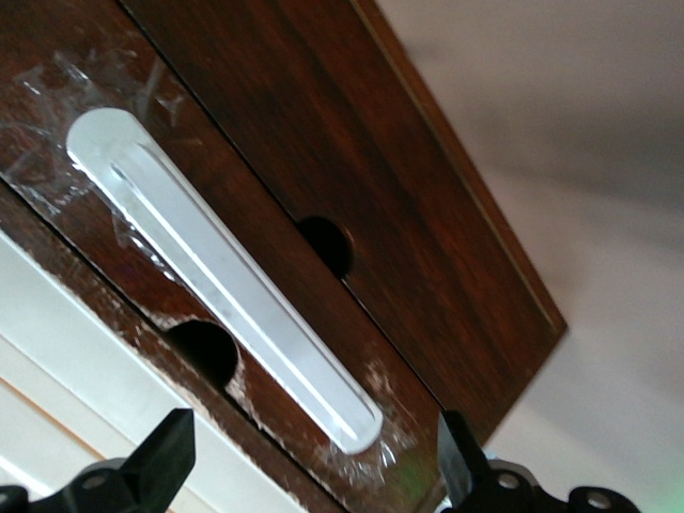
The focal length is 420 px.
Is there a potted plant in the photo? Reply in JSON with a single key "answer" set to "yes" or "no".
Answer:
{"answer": "no"}
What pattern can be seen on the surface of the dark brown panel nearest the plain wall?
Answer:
It has a streaky wood-grain pattern.
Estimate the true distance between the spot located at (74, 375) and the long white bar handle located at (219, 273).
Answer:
It comes to 0.077 metres.
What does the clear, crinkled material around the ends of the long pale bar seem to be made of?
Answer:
It seems to be made of clear plastic, like tape or film.
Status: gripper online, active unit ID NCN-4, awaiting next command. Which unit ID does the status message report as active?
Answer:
The active unit ID is NCN-4.
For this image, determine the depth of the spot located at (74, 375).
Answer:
Roughly 0.183 metres.
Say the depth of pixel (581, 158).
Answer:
The depth is 0.211 metres.
